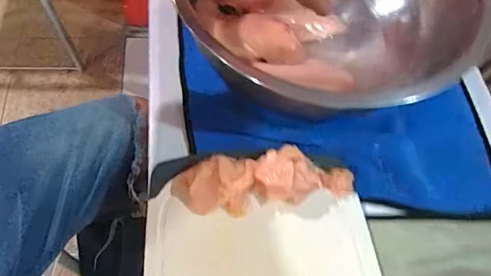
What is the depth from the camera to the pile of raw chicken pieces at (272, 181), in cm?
45.8
